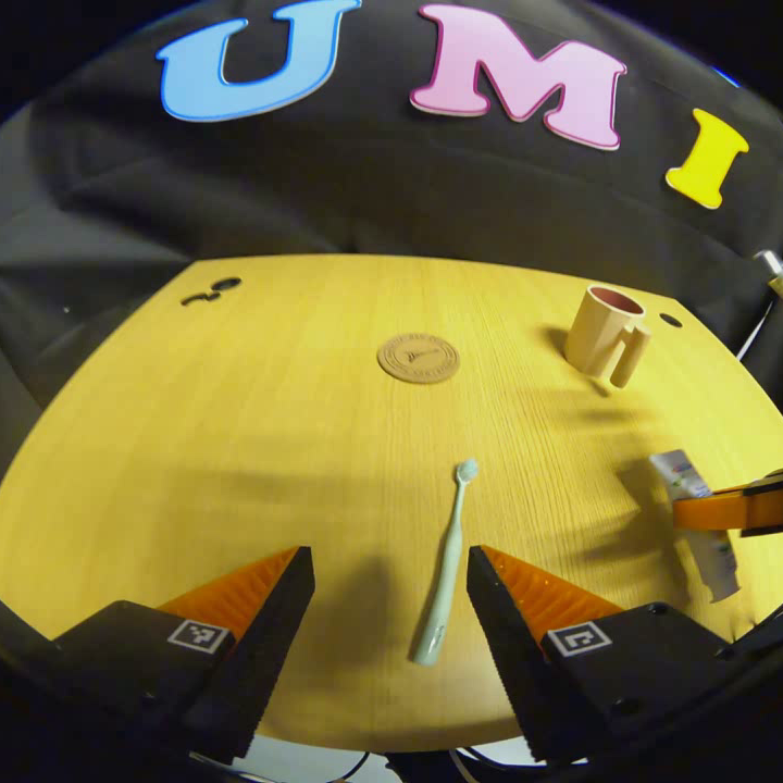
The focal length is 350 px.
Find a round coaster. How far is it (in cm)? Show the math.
Position in the image: (417, 357)
Edges: (377, 358), (458, 358)
Apparent size = 458 - 377 = 81 px
Physical size ≈ 8.4 cm
Distance from the camera = focal length × physical size / apparent size = 350 × 8.4 / 81 = 36.3 cm
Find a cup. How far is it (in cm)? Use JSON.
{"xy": [609, 335], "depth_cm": 32.0}
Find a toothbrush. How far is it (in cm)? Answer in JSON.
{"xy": [431, 639], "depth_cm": 15.3}
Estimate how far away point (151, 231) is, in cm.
42.9
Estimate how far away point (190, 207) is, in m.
0.419
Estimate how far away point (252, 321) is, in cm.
39.1
